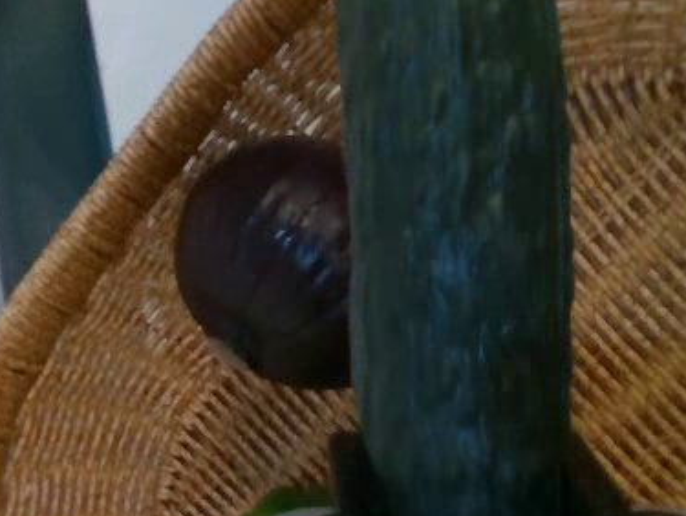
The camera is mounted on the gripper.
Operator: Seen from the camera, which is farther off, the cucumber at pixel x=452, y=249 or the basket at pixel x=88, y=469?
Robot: The basket.
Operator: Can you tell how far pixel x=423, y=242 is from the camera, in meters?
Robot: Around 0.153 m.
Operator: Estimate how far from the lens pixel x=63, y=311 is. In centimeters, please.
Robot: Around 38.3 cm.
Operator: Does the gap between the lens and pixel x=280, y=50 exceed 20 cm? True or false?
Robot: True.
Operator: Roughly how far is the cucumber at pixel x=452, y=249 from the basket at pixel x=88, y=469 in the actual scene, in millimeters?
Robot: Around 267 mm.
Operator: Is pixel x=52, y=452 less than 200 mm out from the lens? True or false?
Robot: False.
